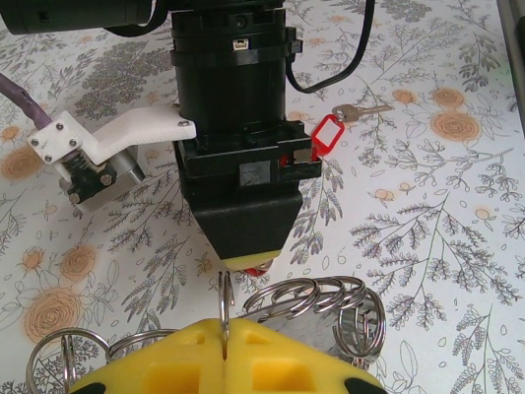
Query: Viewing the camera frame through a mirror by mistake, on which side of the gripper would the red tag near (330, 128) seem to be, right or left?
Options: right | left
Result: left
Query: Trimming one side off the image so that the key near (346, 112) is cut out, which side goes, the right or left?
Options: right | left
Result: right
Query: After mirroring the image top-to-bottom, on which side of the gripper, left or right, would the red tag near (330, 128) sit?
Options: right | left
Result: right
